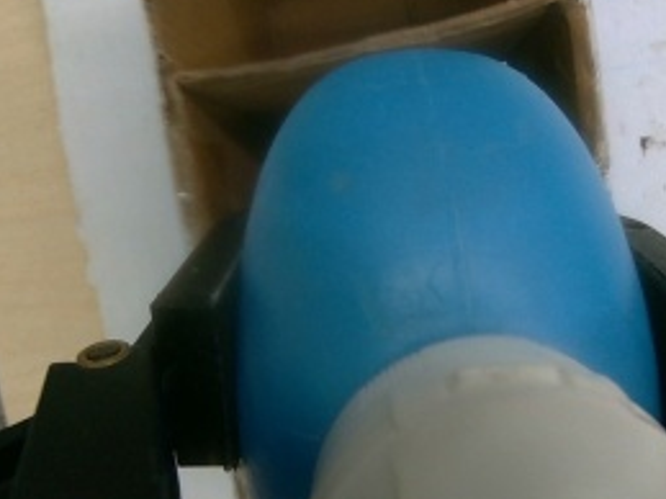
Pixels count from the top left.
Relative to the camera, the blue bottle at (446, 240) sits at a depth of 0.07 m.
The camera's distance to point (145, 194) comes out to 0.32 m.
Weighing point (47, 140) against point (641, 294) for camera distance, the nearer is point (641, 294).
A string stretched from point (165, 29) to the blue bottle at (446, 240) would measure 0.10 m.
Out of point (165, 29) and point (590, 253), closest to the camera is point (590, 253).
Between point (417, 88) and point (448, 1), the object deeper in the scene is point (448, 1).
Point (47, 140) and point (590, 253) sit about 0.33 m from each other.
